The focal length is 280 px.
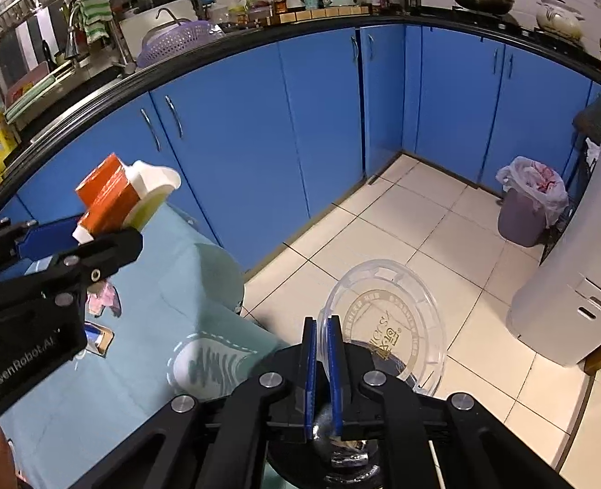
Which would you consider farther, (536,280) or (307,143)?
(307,143)

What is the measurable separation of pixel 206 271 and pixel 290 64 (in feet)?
2.196

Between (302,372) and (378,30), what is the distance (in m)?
1.157

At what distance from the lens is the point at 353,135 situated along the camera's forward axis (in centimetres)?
106.6

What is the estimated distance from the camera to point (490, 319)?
30.22 inches

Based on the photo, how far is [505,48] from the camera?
64.8cm

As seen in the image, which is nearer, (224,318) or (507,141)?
(224,318)

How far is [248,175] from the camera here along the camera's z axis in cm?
81.3

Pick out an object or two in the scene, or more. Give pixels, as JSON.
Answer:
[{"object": "clear plastic lid", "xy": [385, 327]}]

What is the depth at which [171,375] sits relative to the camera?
0.230 metres

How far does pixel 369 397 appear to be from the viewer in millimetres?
70

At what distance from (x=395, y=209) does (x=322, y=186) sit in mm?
346

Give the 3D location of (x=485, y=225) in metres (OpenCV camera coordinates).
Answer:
(0.796, -0.087, 1.030)

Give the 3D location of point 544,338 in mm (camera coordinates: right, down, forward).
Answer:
(753, 287, 593)

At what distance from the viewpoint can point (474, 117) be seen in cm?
96.6

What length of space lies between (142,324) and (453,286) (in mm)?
942

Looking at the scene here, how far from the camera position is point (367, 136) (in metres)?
1.117

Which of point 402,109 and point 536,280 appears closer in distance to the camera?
point 536,280
